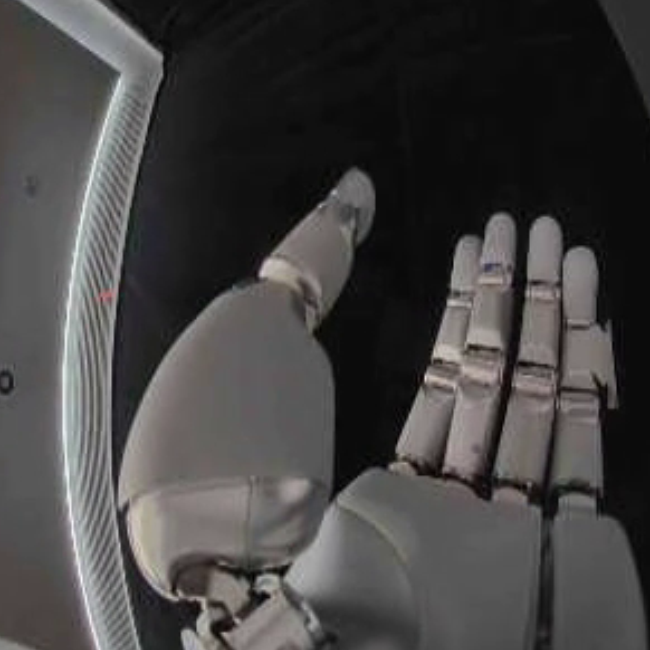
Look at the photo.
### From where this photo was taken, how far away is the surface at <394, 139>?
62.1 centimeters.

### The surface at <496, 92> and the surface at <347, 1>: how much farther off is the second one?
21.4 centimeters.

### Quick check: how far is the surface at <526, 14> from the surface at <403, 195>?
47.6 centimeters.

